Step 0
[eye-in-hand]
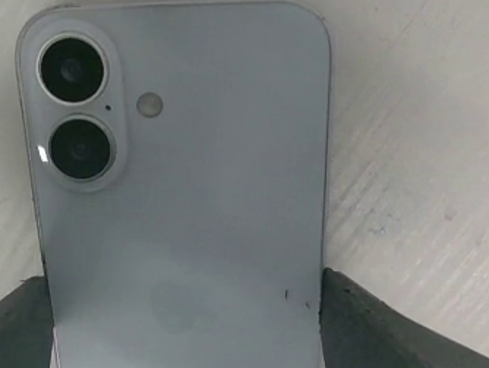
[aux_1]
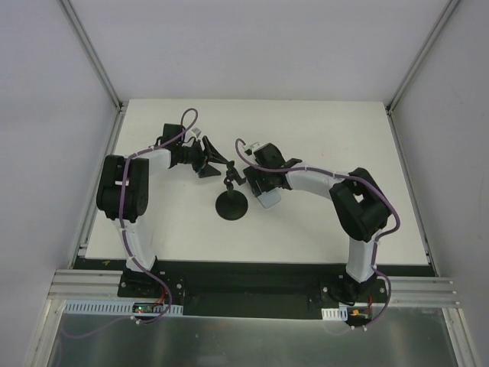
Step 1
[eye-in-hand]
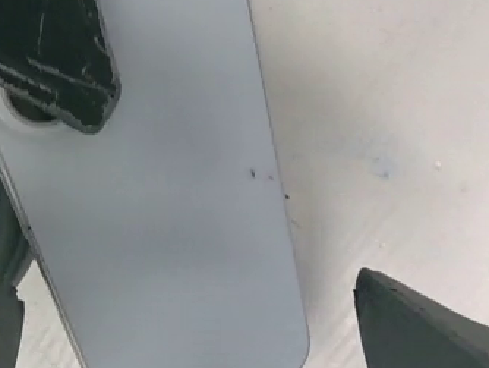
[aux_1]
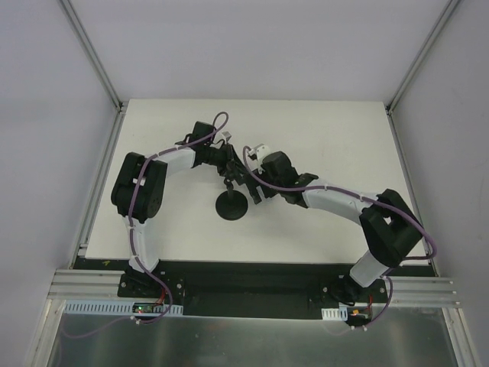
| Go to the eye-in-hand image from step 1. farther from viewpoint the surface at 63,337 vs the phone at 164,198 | surface at 63,337 |
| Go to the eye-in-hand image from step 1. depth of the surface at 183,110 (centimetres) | 14.3 |
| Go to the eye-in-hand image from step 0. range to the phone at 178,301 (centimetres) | 15.2 |
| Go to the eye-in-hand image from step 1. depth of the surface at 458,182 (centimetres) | 20.8 |
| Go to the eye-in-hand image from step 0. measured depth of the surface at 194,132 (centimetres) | 14.1 |
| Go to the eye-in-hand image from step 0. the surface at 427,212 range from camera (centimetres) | 15.7 |
